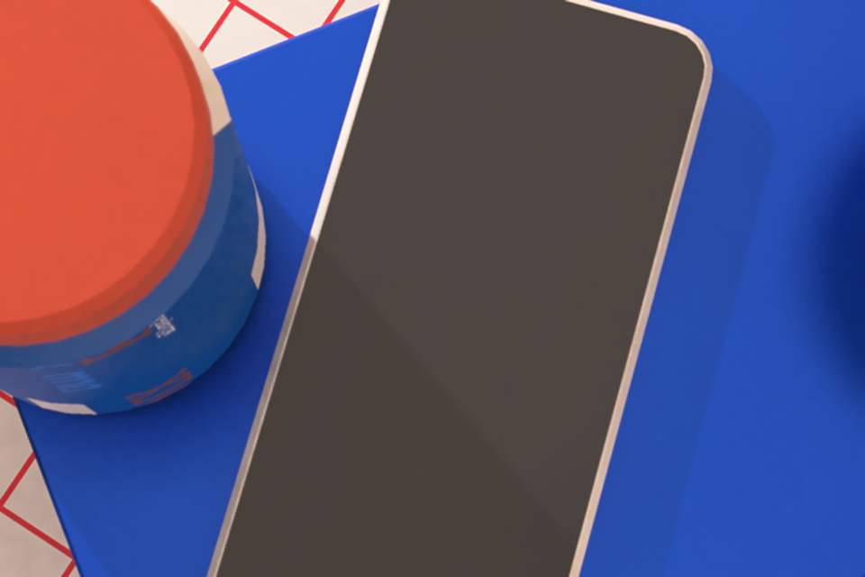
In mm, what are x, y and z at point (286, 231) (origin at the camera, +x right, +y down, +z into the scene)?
(-32, -13, 414)

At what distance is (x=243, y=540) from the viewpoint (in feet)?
1.293

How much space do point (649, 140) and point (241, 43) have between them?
0.140 metres

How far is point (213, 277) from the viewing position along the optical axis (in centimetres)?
34.6

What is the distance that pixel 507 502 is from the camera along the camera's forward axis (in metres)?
0.396

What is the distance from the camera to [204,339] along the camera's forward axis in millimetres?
377

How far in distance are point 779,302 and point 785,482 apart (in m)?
0.039

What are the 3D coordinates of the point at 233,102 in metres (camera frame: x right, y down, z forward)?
(-0.044, -0.041, 0.419)

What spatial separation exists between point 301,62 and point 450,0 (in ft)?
0.118

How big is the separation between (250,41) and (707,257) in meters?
0.153

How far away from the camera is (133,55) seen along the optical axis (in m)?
0.318

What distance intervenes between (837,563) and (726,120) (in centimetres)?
9.9

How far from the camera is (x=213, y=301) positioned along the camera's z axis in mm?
359

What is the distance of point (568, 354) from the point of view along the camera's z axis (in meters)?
0.402

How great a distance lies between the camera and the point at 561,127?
410 millimetres

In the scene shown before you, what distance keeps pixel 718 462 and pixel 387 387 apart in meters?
0.073

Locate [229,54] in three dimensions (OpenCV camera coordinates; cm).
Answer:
(-5.4, -6.2, 50.4)

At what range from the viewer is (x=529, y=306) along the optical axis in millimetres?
403
